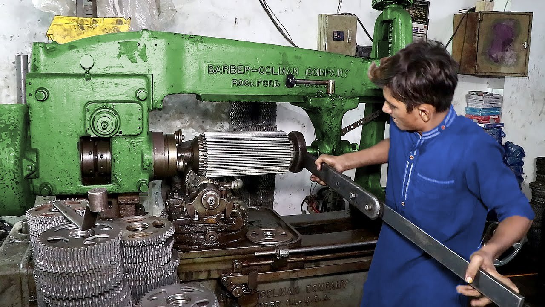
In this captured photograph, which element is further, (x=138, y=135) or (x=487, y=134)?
(x=138, y=135)

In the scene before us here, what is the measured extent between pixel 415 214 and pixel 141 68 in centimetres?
100

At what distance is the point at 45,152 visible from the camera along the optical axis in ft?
4.86

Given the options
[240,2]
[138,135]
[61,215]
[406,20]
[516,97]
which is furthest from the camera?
[516,97]

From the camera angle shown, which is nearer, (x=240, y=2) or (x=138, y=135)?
(x=138, y=135)

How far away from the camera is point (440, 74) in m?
1.23

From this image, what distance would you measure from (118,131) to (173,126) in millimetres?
1193

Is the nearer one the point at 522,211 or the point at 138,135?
the point at 522,211

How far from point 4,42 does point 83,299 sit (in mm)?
1829

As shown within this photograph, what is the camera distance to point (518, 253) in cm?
284

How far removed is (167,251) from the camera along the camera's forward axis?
4.38 ft

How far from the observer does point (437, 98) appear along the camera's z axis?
125cm

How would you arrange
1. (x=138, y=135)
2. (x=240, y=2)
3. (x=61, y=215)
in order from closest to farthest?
(x=61, y=215)
(x=138, y=135)
(x=240, y=2)

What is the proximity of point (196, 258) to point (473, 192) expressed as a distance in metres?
0.92

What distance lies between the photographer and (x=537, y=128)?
363cm

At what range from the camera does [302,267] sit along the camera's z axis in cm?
172

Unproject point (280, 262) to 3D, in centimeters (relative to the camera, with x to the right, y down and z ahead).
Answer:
(3, 40, 168)

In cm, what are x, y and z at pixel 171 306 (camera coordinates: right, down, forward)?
(-24, 36, 110)

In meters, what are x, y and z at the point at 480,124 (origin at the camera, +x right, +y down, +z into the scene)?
(1.50, -0.21, 3.32)

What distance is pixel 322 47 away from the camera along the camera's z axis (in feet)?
9.42

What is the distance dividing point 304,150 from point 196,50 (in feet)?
1.89

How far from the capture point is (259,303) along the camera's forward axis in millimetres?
1682

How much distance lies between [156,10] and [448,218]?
1567 millimetres
